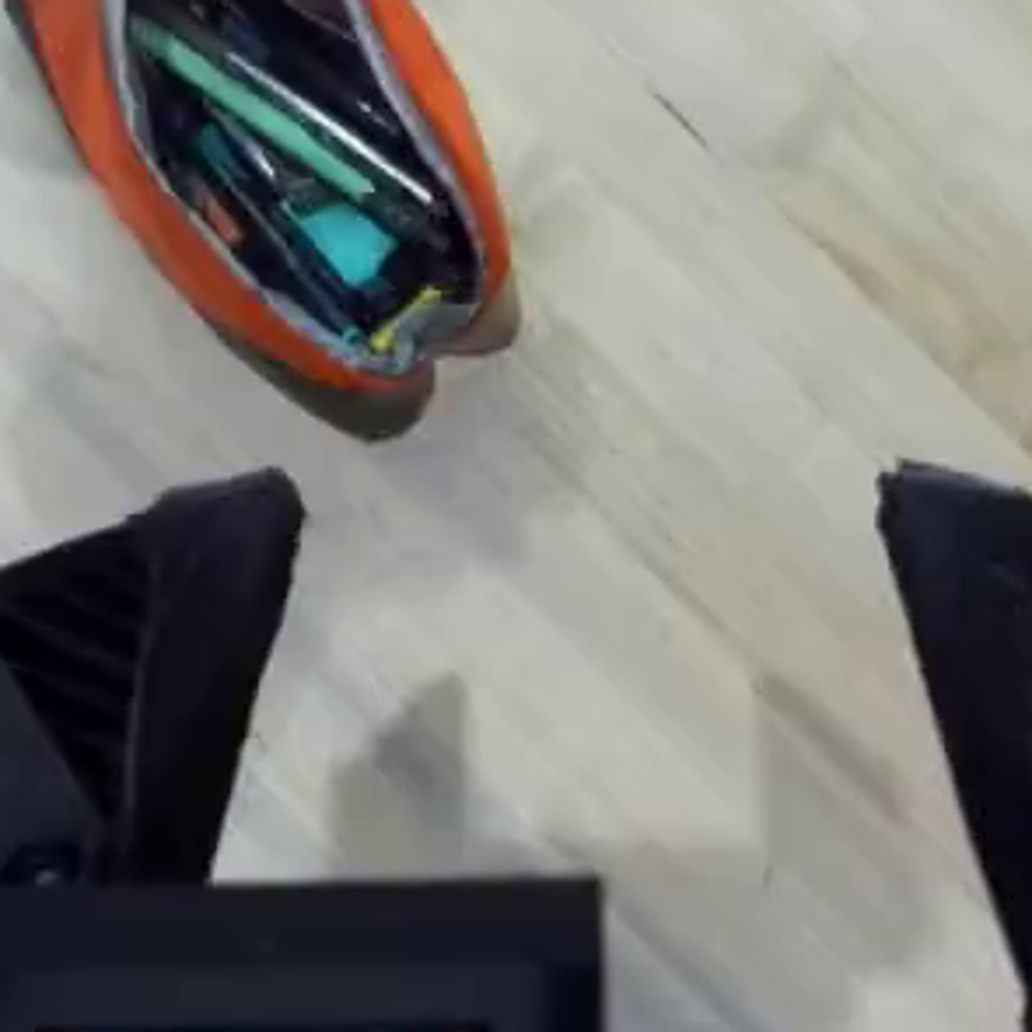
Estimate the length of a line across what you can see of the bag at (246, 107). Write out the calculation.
Physical size ≈ 11.9 cm
Endpoints: (110, 198), (407, 0)
Apparent size = sqrt((407 - 110)^2 + (198 - 0)^2) = 357 px
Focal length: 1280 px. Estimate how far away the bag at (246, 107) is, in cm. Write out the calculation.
Distance from the camera = focal length * physical size / apparent size = 1280 * 11.9 / 357 = 42.7 cm
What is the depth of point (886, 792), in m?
0.45
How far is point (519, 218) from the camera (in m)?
0.49
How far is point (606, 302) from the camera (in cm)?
48.4
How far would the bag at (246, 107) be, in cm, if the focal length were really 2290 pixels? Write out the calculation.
Distance from the camera = focal length * physical size / apparent size = 2290 * 11.9 / 357 = 76.3 cm
